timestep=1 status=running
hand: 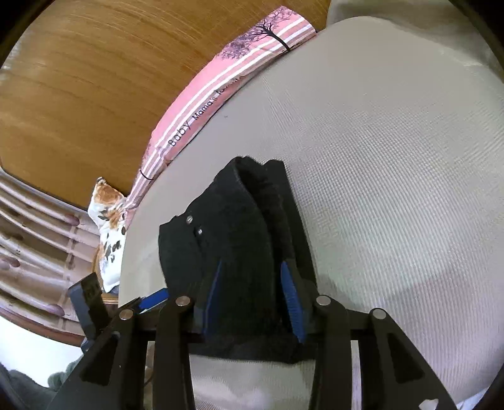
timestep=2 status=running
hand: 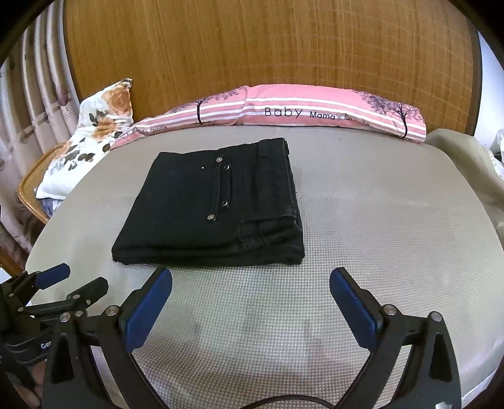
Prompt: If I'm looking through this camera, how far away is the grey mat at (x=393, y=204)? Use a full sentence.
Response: The camera is separated from the grey mat at (x=393, y=204) by 10.0 inches.

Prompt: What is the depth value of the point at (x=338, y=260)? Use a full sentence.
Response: Along the camera's viewing axis, the point at (x=338, y=260) is 8.3 inches out.

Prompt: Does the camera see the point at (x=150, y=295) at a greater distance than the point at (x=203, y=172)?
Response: nope

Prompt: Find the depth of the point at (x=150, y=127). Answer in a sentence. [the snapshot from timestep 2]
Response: The distance from the camera to the point at (x=150, y=127) comes out to 21.8 inches.

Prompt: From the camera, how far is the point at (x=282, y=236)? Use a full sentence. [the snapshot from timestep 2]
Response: Measured from the camera, the point at (x=282, y=236) is 8.1 inches away.

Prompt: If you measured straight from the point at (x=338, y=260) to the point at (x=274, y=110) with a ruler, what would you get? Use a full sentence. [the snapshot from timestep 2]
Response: Between the point at (x=338, y=260) and the point at (x=274, y=110), the distance is 15.6 inches.

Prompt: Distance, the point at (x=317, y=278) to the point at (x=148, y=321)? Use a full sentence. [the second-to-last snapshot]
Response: The estimated distance from the point at (x=148, y=321) to the point at (x=317, y=278) is 5.4 inches.

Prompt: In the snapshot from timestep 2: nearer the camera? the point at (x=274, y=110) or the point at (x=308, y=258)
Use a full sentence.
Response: Checking the point at (x=274, y=110) against the point at (x=308, y=258), the one with less depth is the point at (x=308, y=258).

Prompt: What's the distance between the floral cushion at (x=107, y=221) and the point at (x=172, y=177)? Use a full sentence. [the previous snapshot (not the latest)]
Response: The floral cushion at (x=107, y=221) and the point at (x=172, y=177) sit about 31.2 inches from each other.

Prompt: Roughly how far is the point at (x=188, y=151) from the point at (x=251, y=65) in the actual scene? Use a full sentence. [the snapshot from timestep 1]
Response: The distance separating the point at (x=188, y=151) and the point at (x=251, y=65) is roughly 11.0 inches.

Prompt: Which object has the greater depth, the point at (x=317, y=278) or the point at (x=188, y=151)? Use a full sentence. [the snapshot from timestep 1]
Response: Comparing the point at (x=188, y=151) and the point at (x=317, y=278), the more distant object is the point at (x=188, y=151).

